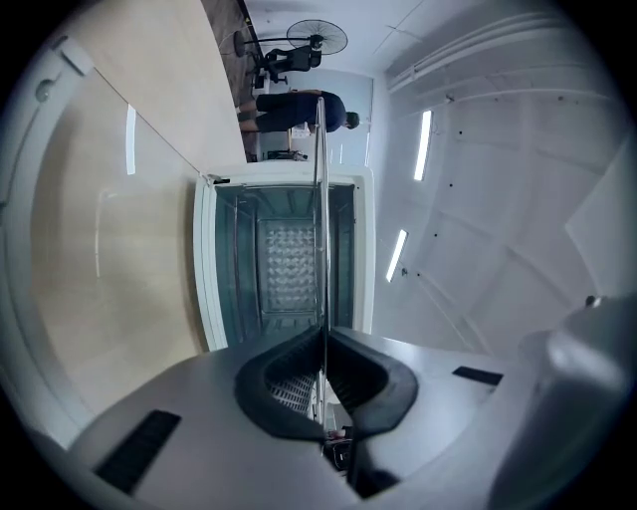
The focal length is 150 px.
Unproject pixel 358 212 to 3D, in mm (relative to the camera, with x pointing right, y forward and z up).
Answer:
(59, 214, 63)

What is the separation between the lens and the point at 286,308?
45.8cm

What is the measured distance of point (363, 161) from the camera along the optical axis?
3.032 m

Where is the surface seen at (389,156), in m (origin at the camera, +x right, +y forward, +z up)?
(1.686, 3.009, 2.337)

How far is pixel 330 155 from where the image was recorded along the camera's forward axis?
2.894m

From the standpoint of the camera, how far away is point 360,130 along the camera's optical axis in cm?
264.3

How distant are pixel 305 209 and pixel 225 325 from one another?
0.294m

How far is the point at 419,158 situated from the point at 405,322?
3725mm

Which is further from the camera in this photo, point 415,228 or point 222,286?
point 415,228

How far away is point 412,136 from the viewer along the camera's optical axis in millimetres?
2622

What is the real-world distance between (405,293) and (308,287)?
4.060 metres

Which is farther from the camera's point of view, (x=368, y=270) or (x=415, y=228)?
(x=415, y=228)

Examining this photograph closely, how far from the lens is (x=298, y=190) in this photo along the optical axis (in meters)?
0.233

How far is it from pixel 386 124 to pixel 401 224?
2458 mm

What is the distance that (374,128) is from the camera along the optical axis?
2.625 meters

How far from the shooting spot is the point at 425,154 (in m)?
1.895

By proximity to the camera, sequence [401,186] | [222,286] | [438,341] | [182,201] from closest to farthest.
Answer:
[182,201] < [222,286] < [438,341] < [401,186]

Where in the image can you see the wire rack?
(321,198)
